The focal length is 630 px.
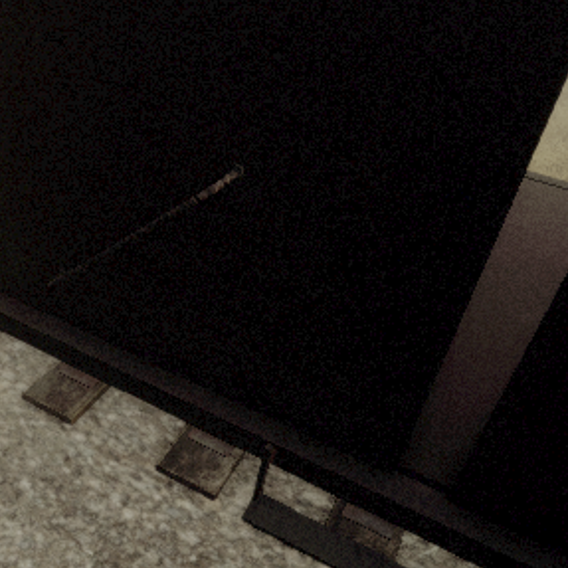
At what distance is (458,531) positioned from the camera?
2.36 meters

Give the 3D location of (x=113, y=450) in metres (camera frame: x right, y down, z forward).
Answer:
(-1.08, 1.04, 3.83)

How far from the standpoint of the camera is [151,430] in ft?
13.2

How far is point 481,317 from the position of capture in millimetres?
3485

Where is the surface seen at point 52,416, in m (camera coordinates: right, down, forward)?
(-1.51, 0.86, 3.95)

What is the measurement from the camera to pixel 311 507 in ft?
12.4

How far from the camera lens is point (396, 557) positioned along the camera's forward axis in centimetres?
364

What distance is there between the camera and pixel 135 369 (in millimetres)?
2696

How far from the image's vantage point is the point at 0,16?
2.16 metres

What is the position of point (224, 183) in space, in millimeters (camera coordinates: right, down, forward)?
(-203, -325, 2041)

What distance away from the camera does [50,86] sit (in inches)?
87.6

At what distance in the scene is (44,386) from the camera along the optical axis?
4.06 m
